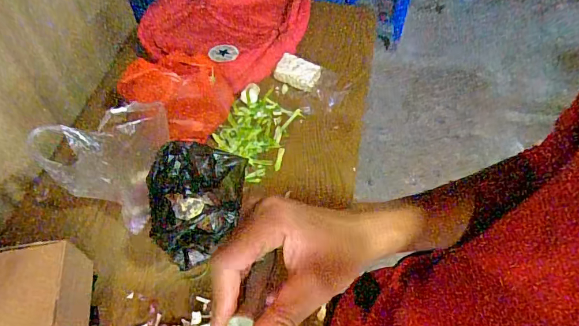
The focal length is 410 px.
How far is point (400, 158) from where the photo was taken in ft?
5.685

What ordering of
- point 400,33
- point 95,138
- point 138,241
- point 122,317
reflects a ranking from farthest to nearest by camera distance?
point 400,33 > point 138,241 > point 122,317 > point 95,138

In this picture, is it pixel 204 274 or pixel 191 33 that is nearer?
pixel 204 274

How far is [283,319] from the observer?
0.714 feet

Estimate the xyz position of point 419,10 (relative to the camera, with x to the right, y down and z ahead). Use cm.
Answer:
(74.5, -87.0, 233.8)

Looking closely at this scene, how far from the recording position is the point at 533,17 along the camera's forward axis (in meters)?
2.165

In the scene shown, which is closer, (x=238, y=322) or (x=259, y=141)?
(x=238, y=322)

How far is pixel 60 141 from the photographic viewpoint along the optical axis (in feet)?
1.810

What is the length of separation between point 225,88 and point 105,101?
346 millimetres

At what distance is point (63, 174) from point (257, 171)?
34.7 cm

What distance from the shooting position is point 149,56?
95.4 centimetres

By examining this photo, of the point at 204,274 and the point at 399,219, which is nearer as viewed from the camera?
the point at 399,219

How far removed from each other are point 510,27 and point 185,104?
208.6 centimetres

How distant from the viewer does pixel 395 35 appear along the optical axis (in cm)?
210.6

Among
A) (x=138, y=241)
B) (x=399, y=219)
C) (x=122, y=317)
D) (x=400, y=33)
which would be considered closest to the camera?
(x=399, y=219)

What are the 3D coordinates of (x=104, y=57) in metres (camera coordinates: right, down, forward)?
(-0.436, -0.248, 0.949)

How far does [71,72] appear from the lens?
0.936 meters

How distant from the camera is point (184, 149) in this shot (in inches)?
26.60

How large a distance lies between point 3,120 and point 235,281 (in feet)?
2.704

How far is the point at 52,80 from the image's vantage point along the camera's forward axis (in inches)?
36.20

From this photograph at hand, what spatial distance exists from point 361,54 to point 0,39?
0.881 metres

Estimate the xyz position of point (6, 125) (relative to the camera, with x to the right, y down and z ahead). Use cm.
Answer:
(-58.1, -7.8, 82.7)

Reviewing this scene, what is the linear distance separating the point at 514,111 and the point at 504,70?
0.879ft
